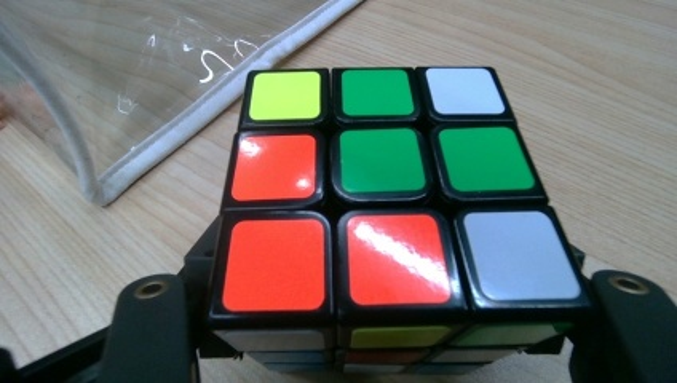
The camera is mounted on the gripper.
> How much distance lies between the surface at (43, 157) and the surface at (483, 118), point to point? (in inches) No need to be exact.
Straight line: 7 in.
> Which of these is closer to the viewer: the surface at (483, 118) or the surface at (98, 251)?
The surface at (483, 118), it seems.
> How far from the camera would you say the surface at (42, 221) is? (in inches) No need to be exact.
Maybe 5 in.
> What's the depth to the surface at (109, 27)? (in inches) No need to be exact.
Looks like 8 in.
